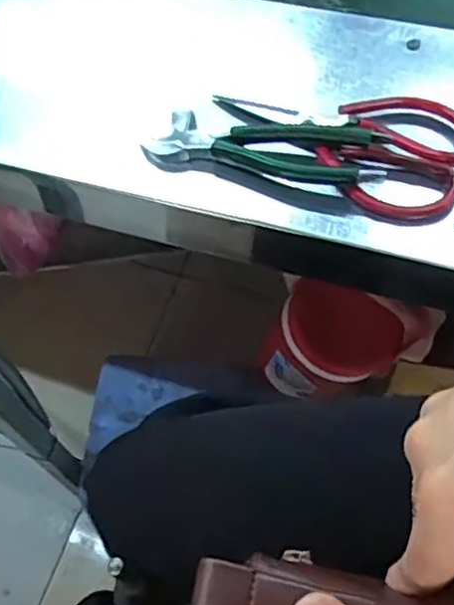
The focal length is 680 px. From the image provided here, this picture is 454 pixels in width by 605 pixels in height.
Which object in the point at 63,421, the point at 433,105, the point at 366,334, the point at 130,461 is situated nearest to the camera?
the point at 130,461

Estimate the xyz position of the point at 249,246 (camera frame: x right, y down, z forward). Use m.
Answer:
(0.017, -0.042, 0.505)

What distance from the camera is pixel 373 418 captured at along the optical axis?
43.4 cm

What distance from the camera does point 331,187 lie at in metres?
0.494

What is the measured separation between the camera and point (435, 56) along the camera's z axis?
1.797 feet

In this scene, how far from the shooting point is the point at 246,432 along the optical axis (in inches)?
16.50

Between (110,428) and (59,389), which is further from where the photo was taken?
(59,389)

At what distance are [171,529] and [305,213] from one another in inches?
9.24

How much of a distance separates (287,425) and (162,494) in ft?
0.287

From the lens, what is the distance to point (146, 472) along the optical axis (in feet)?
1.311

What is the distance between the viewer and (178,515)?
1.294ft

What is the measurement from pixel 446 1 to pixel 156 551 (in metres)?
0.528

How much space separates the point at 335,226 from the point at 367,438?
150 millimetres

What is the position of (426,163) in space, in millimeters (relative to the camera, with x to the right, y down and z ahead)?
(146, -101, 492)

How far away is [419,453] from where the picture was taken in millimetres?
232

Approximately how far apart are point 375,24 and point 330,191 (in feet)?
0.585

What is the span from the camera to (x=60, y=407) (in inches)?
48.56

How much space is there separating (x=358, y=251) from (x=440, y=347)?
0.331 metres

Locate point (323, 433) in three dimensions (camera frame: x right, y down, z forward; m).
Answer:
(0.060, 0.082, 0.427)

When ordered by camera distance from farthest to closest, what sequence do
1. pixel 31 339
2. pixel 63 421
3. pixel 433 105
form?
pixel 31 339 → pixel 63 421 → pixel 433 105

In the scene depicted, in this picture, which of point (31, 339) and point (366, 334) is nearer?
point (366, 334)

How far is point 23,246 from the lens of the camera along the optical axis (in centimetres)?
104.7
